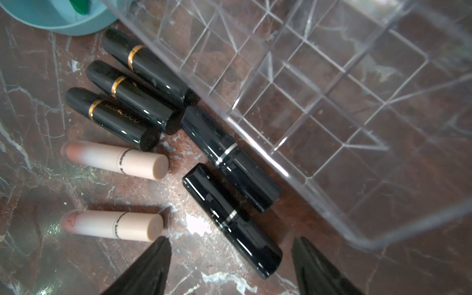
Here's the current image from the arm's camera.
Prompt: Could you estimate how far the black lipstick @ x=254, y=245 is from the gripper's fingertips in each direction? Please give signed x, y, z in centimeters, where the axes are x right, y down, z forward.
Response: 1.4, 0.3, 0.4

